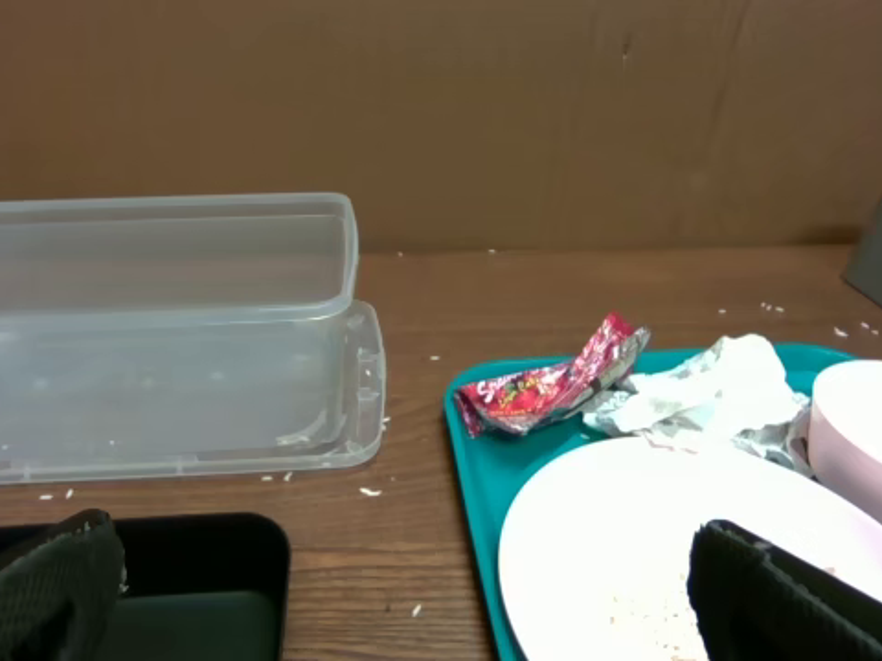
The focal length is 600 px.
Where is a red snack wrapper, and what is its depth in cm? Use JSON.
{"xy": [554, 390], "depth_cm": 36.5}
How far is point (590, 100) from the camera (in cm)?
55.1
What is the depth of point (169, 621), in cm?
26.0
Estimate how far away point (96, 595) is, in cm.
8.8
